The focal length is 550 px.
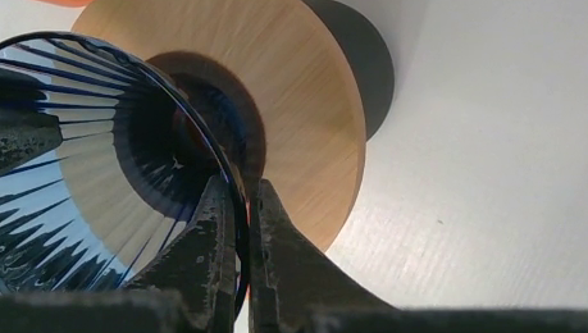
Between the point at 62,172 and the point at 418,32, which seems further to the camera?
the point at 418,32

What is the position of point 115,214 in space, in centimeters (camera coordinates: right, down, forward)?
(-6.0, 1.6, 18.3)

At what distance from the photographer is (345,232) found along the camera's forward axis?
1.109 feet

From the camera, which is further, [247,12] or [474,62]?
[474,62]

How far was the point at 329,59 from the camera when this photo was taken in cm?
16.9

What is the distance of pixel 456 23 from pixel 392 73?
0.135ft

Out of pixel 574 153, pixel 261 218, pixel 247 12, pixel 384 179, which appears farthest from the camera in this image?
pixel 384 179

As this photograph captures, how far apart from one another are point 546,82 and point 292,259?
23.2cm

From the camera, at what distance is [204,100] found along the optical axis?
17.5 cm

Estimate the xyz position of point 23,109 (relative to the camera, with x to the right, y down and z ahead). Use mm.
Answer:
(-78, -16, 152)

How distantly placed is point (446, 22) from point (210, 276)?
239 millimetres

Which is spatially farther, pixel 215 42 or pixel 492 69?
pixel 492 69

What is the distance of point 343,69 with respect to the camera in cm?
16.9

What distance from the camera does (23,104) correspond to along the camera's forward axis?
0.501 ft

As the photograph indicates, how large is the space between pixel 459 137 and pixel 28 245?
0.718 feet

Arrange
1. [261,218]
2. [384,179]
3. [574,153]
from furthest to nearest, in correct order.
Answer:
[384,179] > [574,153] > [261,218]

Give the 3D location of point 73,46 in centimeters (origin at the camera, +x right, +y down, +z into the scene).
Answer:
(-5.7, -3.1, 13.7)

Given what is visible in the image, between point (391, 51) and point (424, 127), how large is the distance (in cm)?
4.5

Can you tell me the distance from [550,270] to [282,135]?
199mm

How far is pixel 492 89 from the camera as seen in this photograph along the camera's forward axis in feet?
0.944

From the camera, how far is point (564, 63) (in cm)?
27.3

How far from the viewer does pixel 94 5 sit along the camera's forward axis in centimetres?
18.6

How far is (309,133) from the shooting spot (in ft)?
0.569
